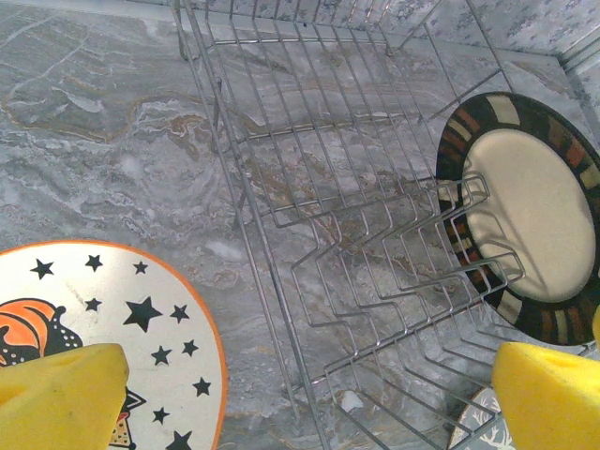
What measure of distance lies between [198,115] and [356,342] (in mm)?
271

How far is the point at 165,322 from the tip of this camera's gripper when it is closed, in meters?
0.223

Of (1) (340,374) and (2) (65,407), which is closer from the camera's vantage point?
(2) (65,407)

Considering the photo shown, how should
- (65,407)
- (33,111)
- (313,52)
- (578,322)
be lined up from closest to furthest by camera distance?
1. (65,407)
2. (578,322)
3. (33,111)
4. (313,52)

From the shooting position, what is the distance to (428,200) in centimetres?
44.3

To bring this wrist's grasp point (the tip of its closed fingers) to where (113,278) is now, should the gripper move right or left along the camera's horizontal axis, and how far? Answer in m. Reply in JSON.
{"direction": "left", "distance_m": 0.146}

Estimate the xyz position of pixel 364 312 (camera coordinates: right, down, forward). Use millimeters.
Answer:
(59, 86, 366)

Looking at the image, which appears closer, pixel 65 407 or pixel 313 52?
pixel 65 407

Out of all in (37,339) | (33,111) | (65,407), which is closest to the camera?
(65,407)

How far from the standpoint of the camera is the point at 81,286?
27.0 centimetres

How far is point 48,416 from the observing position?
68mm

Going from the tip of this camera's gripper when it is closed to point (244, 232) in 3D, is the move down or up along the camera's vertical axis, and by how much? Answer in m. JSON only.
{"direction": "up", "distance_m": 0.028}

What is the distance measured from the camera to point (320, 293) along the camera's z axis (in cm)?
35.5

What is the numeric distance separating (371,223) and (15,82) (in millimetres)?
353

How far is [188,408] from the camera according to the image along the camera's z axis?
0.270 meters

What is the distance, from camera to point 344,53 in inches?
18.44

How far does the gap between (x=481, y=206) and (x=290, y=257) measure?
19.3 cm

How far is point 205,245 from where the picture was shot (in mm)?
329

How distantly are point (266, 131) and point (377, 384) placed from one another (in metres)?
0.276

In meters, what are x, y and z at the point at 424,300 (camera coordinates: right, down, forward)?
(0.129, 0.081, 0.395)

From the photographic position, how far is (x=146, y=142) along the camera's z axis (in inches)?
13.26

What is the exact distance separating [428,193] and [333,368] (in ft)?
0.782

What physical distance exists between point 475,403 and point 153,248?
34.4cm

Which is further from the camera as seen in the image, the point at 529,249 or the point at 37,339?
the point at 529,249

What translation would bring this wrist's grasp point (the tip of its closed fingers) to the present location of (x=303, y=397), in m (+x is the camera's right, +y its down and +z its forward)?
(-0.002, 0.115, 0.227)

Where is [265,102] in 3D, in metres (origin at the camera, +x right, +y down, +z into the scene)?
(-0.042, -0.134, 0.400)

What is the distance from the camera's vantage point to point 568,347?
0.454 meters
